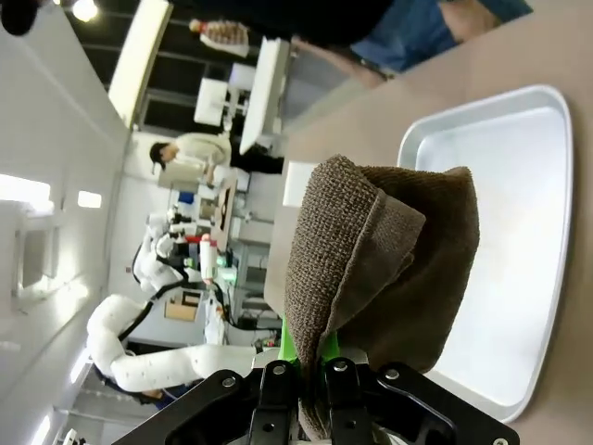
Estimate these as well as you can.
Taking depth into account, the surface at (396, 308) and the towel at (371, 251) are 4 centimeters apart.
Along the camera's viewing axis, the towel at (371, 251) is 11 centimeters out.
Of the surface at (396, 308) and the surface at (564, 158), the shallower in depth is the surface at (396, 308).
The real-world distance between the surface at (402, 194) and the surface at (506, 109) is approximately 35 centimeters.
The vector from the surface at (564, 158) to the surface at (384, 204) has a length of 32 centimeters.
